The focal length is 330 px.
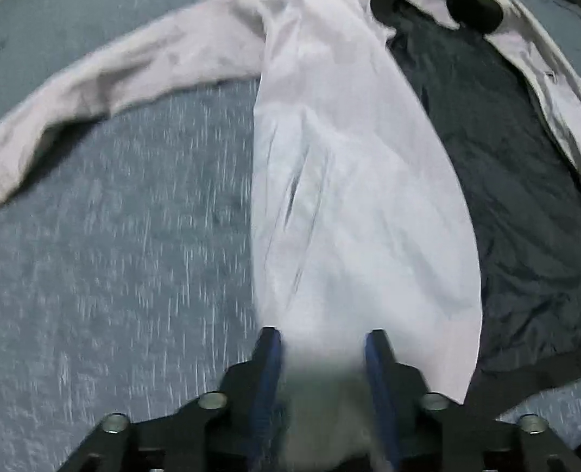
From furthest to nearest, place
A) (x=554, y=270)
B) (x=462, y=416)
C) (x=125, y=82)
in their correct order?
(x=125, y=82)
(x=554, y=270)
(x=462, y=416)

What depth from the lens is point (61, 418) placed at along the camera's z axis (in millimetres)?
177

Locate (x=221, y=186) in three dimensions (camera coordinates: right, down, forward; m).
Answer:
(-0.056, -0.041, 0.268)

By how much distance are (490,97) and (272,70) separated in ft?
0.907

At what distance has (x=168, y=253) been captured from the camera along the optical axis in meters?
0.239

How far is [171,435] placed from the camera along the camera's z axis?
2.54 inches

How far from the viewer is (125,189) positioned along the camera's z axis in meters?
0.261

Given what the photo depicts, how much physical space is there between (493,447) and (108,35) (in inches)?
21.51

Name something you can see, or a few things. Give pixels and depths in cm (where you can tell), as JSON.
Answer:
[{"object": "lilac jacket", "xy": [353, 181]}, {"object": "bed", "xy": [103, 258], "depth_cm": 23.3}]

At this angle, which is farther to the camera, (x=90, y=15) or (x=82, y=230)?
(x=90, y=15)

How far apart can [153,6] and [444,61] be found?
431 mm

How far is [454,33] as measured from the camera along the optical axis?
1.339ft

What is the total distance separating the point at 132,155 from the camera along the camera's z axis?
275 millimetres

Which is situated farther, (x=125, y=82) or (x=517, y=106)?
(x=517, y=106)

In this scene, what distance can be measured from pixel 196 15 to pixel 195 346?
0.375 m

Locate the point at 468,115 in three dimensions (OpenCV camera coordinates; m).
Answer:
(0.196, -0.137, 0.321)

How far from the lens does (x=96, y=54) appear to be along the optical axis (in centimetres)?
29.2

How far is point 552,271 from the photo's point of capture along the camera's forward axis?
0.238 meters
